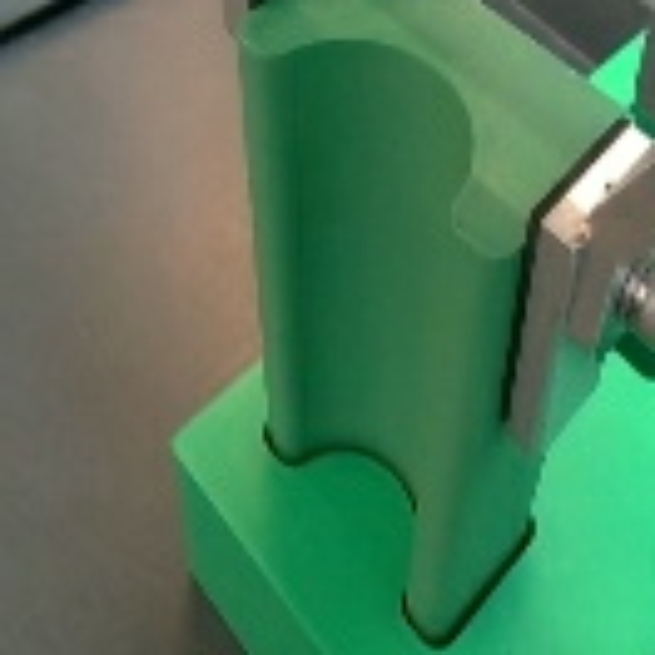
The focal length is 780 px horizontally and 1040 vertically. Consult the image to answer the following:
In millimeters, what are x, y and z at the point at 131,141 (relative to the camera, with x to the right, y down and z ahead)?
(-78, -55, 320)

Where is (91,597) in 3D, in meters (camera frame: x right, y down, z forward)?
(-0.068, 0.058, 0.222)

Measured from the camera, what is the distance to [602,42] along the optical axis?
372 mm

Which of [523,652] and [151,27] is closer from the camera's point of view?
[523,652]

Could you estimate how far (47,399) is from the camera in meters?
0.256

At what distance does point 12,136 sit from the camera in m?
0.318

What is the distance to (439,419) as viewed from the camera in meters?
0.130

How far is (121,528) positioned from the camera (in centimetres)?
23.4

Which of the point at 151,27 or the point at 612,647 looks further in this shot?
the point at 151,27

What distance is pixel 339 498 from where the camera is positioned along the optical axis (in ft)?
0.606

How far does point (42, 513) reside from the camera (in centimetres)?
23.5

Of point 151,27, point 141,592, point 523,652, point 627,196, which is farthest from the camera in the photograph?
point 151,27

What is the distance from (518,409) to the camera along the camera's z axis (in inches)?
4.98

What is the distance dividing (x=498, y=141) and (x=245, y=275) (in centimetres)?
17.8

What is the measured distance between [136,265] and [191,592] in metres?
0.102

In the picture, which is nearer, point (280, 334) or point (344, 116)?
point (344, 116)

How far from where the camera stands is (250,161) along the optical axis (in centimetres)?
14.7

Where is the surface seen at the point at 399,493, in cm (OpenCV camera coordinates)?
(1.8, 3.0, 18.6)

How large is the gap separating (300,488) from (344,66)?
81mm

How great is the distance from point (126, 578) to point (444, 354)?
0.139 meters

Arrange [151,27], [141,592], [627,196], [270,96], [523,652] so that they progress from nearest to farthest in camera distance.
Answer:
[627,196], [270,96], [523,652], [141,592], [151,27]
